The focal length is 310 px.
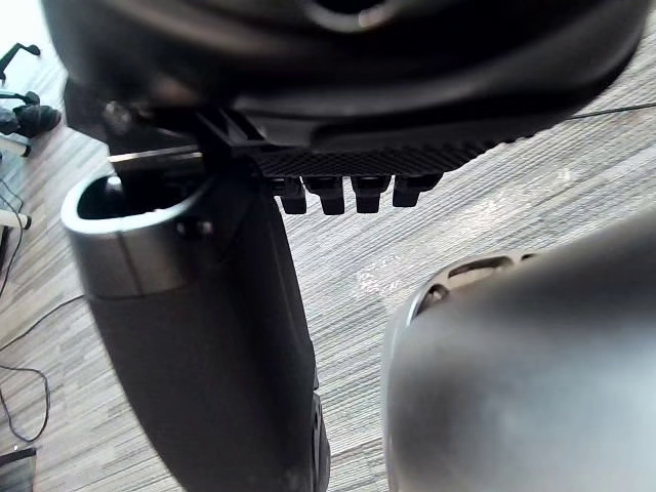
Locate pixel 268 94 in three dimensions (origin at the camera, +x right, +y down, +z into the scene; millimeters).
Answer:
(-9, -21, 42)

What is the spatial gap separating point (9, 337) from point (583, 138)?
1.786 meters

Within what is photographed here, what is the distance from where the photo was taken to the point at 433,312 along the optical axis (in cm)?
12.5

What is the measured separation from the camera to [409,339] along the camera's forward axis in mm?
97

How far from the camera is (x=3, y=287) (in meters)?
1.189

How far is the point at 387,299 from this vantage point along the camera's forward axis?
0.595 m

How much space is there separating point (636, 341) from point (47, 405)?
1.393m

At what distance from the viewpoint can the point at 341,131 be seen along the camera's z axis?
4.9cm

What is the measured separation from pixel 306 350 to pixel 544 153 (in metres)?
0.623

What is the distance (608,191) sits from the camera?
48.9 centimetres

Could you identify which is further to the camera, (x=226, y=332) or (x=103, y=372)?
(x=103, y=372)

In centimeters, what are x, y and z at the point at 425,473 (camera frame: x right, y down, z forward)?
(1.9, 4.6, 6.4)

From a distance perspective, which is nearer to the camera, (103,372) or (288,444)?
(288,444)

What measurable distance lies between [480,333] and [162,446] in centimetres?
7.4

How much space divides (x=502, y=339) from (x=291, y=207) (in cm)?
8.0

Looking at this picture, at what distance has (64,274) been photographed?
103.3 centimetres

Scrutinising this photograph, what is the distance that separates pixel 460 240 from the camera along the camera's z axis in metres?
0.563

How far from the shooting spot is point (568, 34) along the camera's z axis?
1.56 inches

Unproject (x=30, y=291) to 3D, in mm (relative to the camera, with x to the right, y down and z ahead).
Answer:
(-1092, 148, 1101)

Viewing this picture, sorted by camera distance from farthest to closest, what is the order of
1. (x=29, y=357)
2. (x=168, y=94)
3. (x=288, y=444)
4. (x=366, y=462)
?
(x=29, y=357), (x=366, y=462), (x=288, y=444), (x=168, y=94)

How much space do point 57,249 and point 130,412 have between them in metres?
0.661

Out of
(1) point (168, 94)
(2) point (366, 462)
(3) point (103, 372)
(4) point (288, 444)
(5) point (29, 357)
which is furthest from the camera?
(5) point (29, 357)

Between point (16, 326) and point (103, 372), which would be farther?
point (16, 326)
